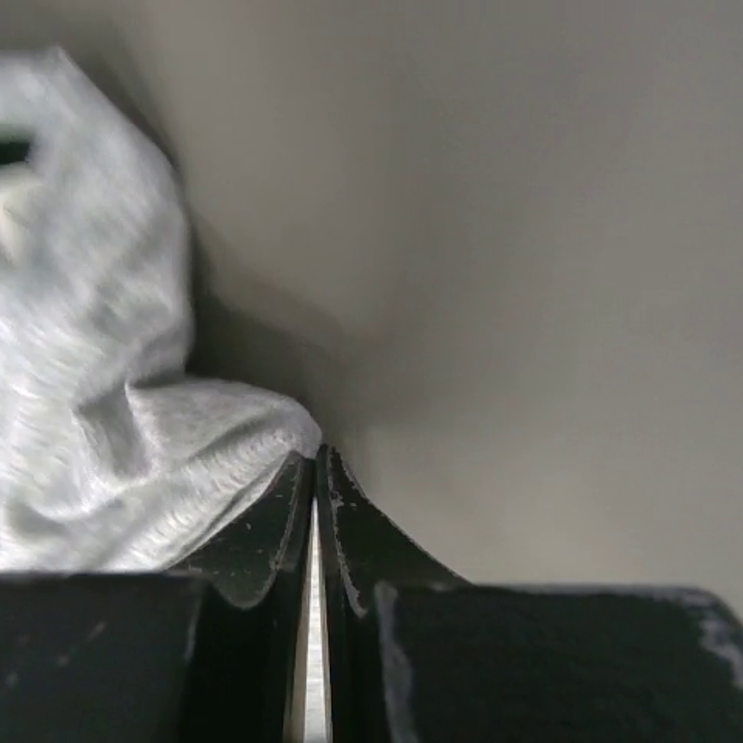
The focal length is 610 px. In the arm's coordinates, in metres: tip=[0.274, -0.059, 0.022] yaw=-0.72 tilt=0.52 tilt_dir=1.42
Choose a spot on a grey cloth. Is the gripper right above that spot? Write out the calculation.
Grey cloth: pixel (27, 429)
Going straight down, the gripper lands at: (332, 430)
Gap right in the picture ≈ -0.090 m
Gap up in the picture ≈ -0.008 m
Picture right, in the arm's axes = (cos(yaw), sin(yaw)) = (cos(-0.72), sin(-0.72)) = (0.752, -0.659)
Picture up, in the arm's axes = (-sin(yaw), cos(yaw)) = (0.659, 0.752)
Move = gap right × picture right + gap up × picture up = -0.090 × (0.752, -0.659) + (-0.008) × (0.659, 0.752) = (-0.073, 0.053) m
Target = tip + move = (0.274, -0.059) + (-0.073, 0.053) = (0.201, -0.006) m
Distance to move = √((-0.073)² + 0.053²) = 0.090 m
Lined up (within 0.02 m)? 0.090 ≥ 0.02, so no
